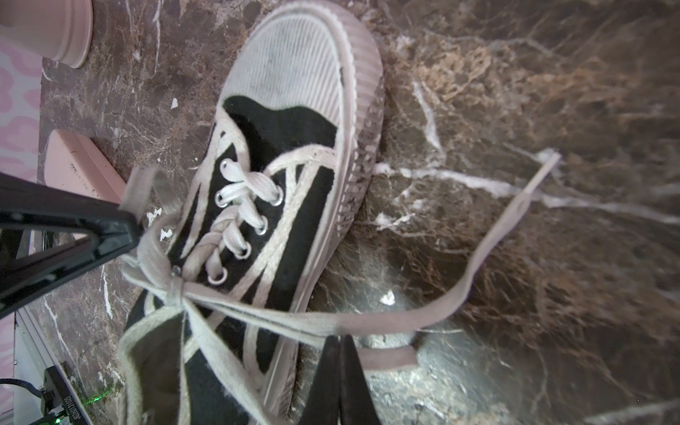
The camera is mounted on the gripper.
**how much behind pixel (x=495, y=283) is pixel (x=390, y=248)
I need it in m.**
0.021

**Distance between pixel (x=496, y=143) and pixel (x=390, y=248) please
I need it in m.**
0.065

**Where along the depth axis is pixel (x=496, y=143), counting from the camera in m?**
0.102

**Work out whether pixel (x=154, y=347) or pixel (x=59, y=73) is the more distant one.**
pixel (x=59, y=73)

